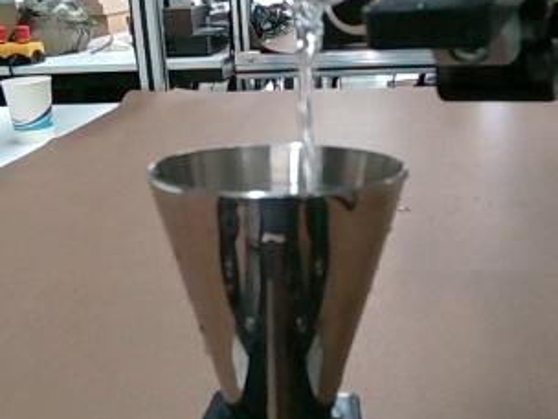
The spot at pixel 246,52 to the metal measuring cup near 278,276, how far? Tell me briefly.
roughly 1.772 meters
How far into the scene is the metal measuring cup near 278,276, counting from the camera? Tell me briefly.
Approximately 0.111 meters.
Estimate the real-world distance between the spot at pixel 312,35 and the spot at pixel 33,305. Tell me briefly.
Looks like 0.356 meters.
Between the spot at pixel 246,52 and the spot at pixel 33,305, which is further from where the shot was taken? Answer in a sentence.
The spot at pixel 246,52 is further.
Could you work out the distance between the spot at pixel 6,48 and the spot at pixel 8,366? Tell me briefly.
About 1.694 meters, straight-line.
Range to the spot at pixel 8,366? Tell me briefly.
Looks like 0.408 meters.
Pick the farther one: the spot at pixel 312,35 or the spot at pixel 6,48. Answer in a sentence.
The spot at pixel 6,48 is the more distant one.
